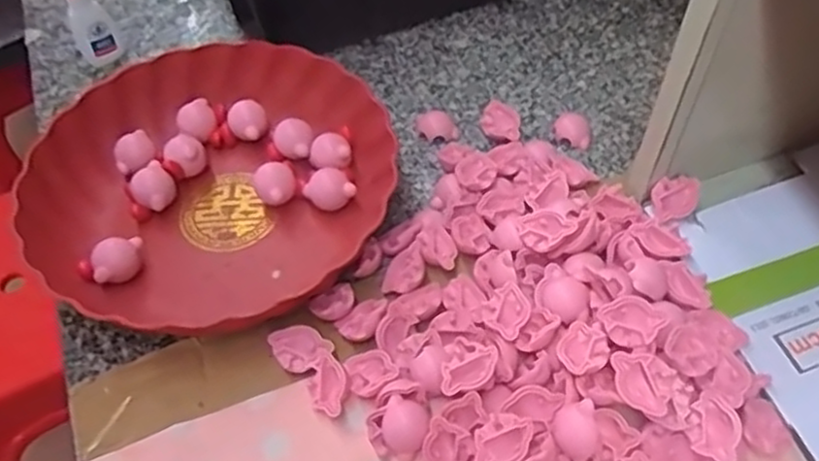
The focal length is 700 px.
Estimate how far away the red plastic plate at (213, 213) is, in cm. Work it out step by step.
Opposite edges: (16, 187), (396, 187)
True size ≈ 26.3 cm
Size in pixels = 396 − 16 = 380 px
Distance = focal length × true size ÷ size in pixels = 700 × 26.3 ÷ 380 = 48.4 cm
